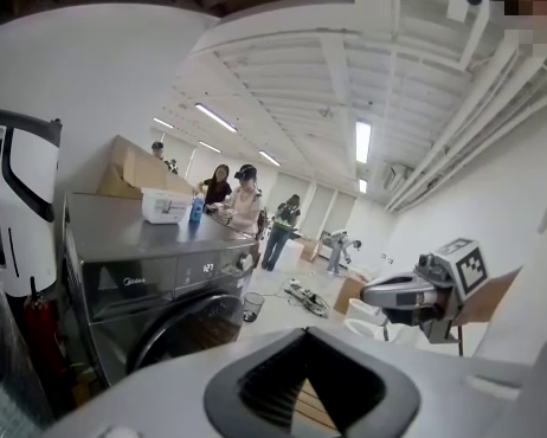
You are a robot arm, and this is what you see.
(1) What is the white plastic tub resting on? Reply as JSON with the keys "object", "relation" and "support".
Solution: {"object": "white plastic tub", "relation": "on", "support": "washing machine"}
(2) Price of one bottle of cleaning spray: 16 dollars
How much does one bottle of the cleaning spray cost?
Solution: One bottle of the cleaning spray costs 16 dollars.
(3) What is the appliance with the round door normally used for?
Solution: It is normally used for washing clothes.
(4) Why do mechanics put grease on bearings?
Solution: Grease reduces friction and wear between the moving parts.
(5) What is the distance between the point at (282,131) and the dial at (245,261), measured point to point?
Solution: 3.92 m
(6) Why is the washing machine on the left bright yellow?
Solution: It isn't yellow; the washing machine is dark grey.
